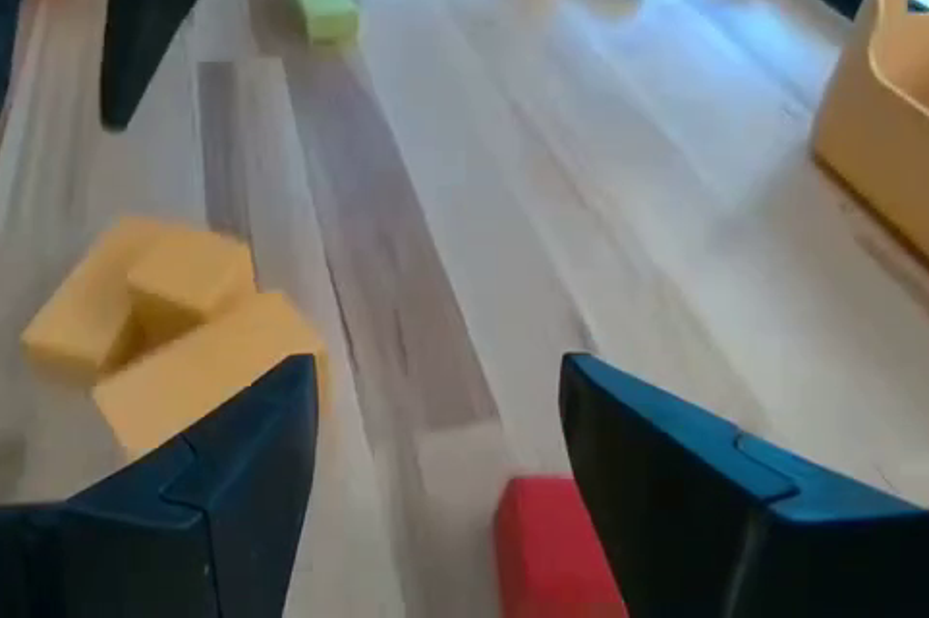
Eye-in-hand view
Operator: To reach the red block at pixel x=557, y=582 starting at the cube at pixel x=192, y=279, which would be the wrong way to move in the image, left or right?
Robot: left
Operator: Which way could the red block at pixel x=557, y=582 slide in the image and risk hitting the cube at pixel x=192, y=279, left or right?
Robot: left
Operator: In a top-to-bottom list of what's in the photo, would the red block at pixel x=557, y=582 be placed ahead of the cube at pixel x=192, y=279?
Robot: no
